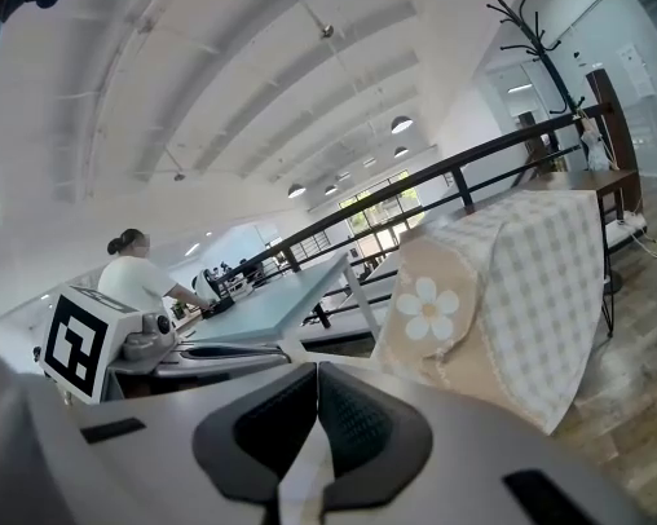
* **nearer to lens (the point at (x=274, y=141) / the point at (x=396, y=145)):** The point at (x=274, y=141)
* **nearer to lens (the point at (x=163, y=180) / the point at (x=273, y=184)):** The point at (x=163, y=180)
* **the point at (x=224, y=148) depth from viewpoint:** 11.9 feet
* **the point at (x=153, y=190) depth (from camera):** 10.5 feet
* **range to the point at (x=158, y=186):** 10.8 feet
